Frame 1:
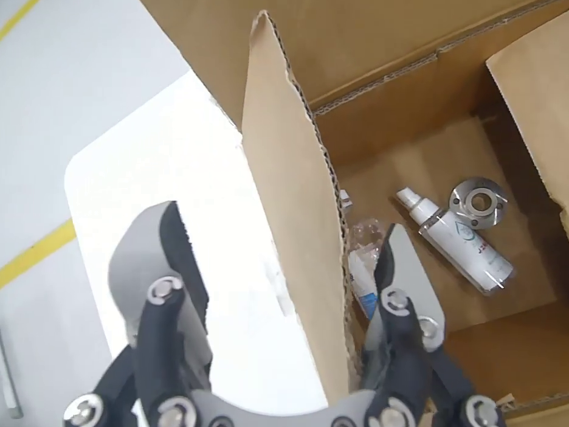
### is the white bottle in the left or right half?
right

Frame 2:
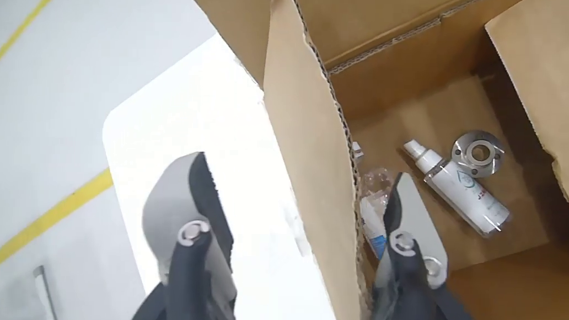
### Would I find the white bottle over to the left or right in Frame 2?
right

